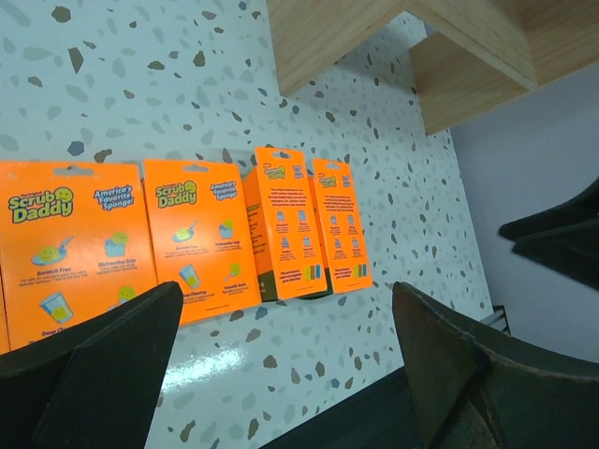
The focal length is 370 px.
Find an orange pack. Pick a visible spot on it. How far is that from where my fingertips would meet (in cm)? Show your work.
Where the fingertips would meet: pixel (285, 287), depth ≈ 14.8 cm
Orange pack: pixel (197, 205), depth ≈ 35.1 cm
Ahead = object depth - fingertip depth = 35.1 - 14.8 = 20.3 cm
Right of the fingertips ≈ -9.6 cm
Down from the fingertips ≈ -4.6 cm
Straight-line distance = sqrt(ahead^2 + right^2 + down^2) = sqrt(20.3^2 + (-9.6)^2 + (-4.6)^2) = 22.9 cm
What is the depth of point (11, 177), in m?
0.261
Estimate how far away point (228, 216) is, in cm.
37.1
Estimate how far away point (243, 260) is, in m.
0.372
